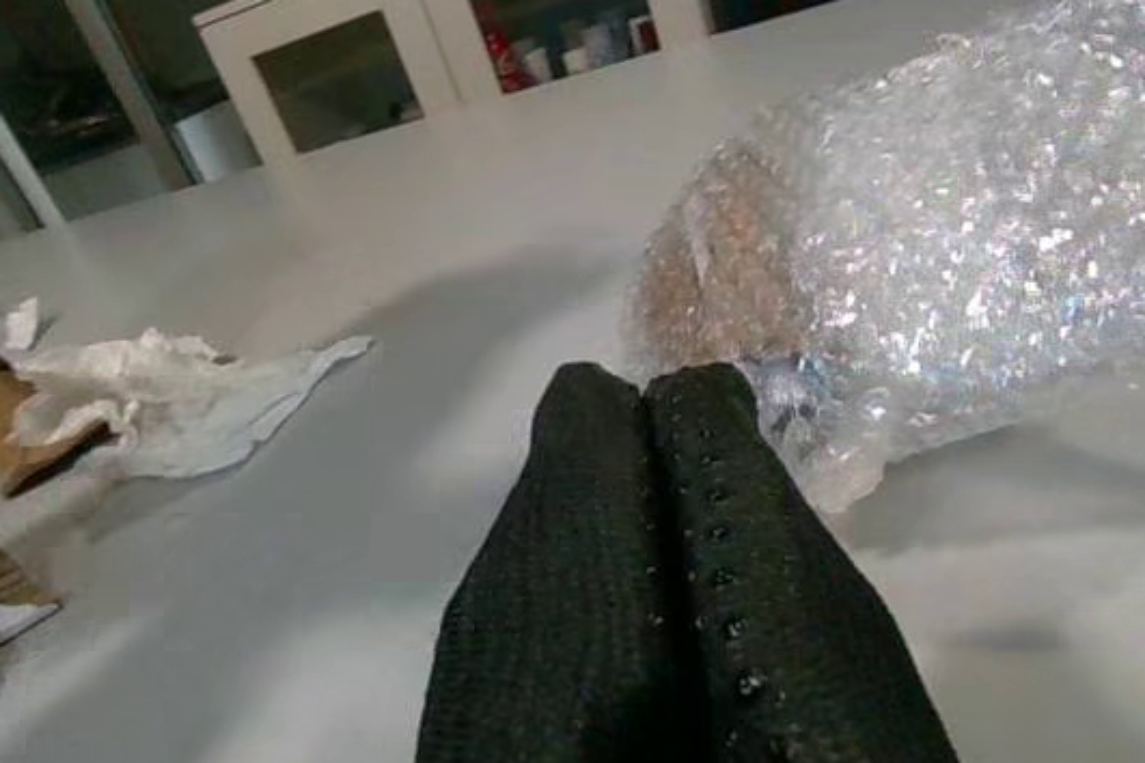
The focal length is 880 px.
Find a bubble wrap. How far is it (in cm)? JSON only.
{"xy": [934, 244], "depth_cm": 16.1}
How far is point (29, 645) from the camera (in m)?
0.24
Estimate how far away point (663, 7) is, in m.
1.10
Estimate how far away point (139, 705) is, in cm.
20.5
